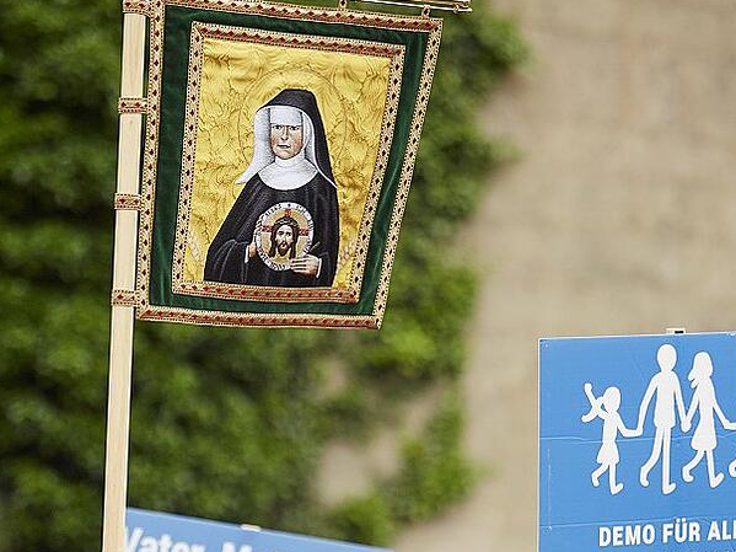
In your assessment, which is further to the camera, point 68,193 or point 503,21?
point 503,21

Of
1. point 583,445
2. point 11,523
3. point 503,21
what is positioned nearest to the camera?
point 583,445

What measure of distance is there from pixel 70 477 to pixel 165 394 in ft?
1.84

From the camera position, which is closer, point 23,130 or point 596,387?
point 596,387

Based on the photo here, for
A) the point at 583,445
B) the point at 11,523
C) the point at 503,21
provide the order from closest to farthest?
the point at 583,445
the point at 11,523
the point at 503,21

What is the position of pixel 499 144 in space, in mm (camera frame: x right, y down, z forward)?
(586, -586, 14581)

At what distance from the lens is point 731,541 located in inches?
235

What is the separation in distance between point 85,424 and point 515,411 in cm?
293

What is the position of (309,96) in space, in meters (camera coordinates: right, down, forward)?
(-0.11, -0.34, 6.17)

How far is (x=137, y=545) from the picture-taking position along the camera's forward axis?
7701 millimetres

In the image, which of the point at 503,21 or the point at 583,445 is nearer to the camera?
the point at 583,445

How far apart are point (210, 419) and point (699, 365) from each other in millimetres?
7097

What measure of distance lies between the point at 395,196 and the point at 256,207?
0.39 m

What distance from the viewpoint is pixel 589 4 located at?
15.3m

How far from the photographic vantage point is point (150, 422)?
1263cm

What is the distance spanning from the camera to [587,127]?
50.0 ft

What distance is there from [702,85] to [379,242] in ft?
31.6

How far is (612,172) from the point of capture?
1529cm

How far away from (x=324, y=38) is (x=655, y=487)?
1056 millimetres

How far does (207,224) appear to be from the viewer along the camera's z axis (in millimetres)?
6109

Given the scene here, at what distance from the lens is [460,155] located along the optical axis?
14.4m

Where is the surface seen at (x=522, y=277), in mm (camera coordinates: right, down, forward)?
(701, 6, 14806)

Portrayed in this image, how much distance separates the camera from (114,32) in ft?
41.0
